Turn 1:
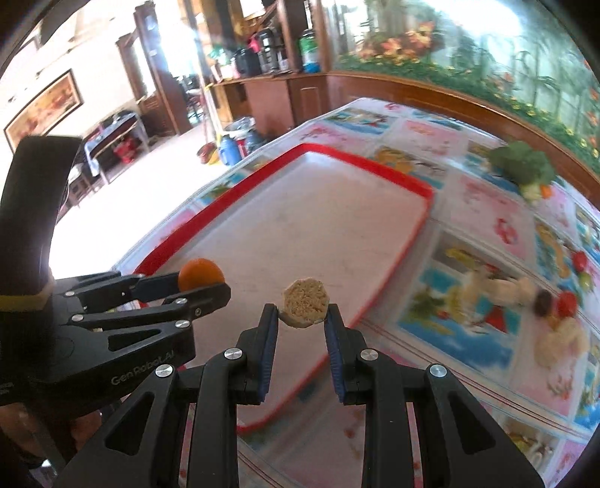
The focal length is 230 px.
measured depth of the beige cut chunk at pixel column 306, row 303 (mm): 115
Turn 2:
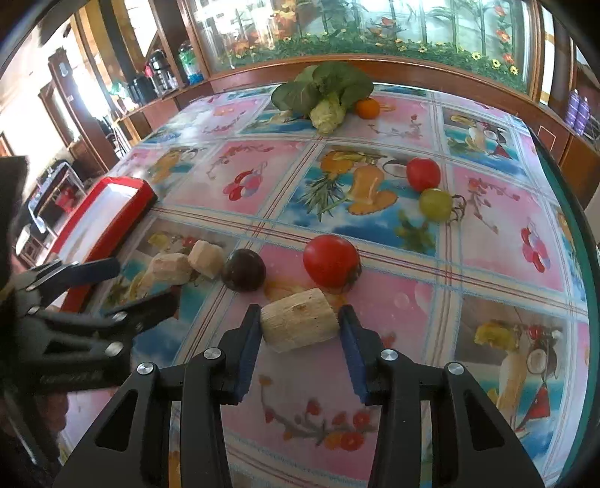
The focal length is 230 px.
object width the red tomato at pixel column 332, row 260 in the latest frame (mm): 36
